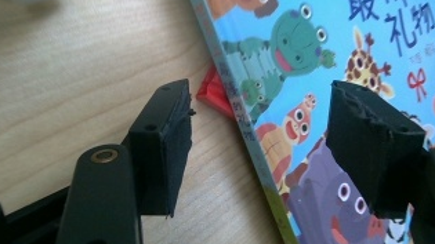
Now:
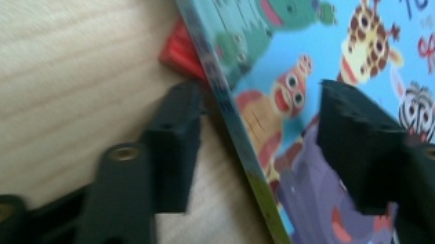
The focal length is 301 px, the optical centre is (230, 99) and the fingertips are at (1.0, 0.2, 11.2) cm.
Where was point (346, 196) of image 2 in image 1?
[344, 206]
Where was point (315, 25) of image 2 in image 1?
[318, 69]
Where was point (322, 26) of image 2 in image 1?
[324, 69]
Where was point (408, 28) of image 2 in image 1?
[398, 64]
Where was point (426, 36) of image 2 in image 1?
[414, 70]
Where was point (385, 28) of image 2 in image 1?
[378, 66]
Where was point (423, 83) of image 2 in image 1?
[412, 111]
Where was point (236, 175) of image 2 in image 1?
[256, 190]
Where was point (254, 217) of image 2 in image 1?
[268, 222]
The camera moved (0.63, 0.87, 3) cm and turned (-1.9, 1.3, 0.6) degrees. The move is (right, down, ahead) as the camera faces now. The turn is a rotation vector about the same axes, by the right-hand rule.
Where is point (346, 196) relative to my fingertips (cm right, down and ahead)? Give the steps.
Same point in image 1: (344, 206)
Lens distortion: small
Without the rotation = (344, 206) rotated by (1.9, -1.3, -0.6) degrees = (336, 193)
Disparity in x = 336 - 346 = -10 px
Pixels from centre = 336 - 230 = 106 px
Depth = (focal length * move right - pixels from centre * move ahead) / disparity = (301 * 0.63 - 106 * 3) / (-10) = (189.63 - 318) / (-10) = -128.37 / (-10) = 12.8 cm
Right of the camera = (x - centre x) * depth / focal length = (346 - 230) * 12.8 / 301 = 4.9 cm
Down from the camera = (y - centre y) * depth / focal length = (196 - 99) * 12.8 / 301 = 4.1 cm
From the fingertips = (right, down, depth) - fingertips = (4.9, 4.1, 12.8) - (1.0, 0.2, 11.2) = (3.9, 3.9, 1.6) cm
Would the fingertips close on that exact spot? no
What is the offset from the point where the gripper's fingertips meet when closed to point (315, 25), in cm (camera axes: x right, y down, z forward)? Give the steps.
Same point in image 1: (318, 69)
Lens distortion: small
Without the rotation = (318, 69) rotated by (1.9, -1.3, -0.6) degrees = (311, 58)
Disparity in y = 58 - 25 = 33 px
Pixels from centre = 58 - 99 = -41 px
Depth = (focal length * move down - pixels from centre * move ahead) / disparity = (301 * 0.87 - (-41) * 3) / 33 = (261.87 - (-123)) / 33 = 384.87 / 33 = 11.7 cm
Right of the camera = (x - centre x) * depth / focal length = (315 - 230) * 11.7 / 301 = 3.3 cm
Down from the camera = (y - centre y) * depth / focal length = (25 - 99) * 11.7 / 301 = -2.9 cm
From the fingertips = (right, down, depth) - fingertips = (3.3, -2.9, 11.7) - (1.0, 0.2, 11.2) = (2.3, -3.1, 0.5) cm
Would the fingertips close on that exact spot? no
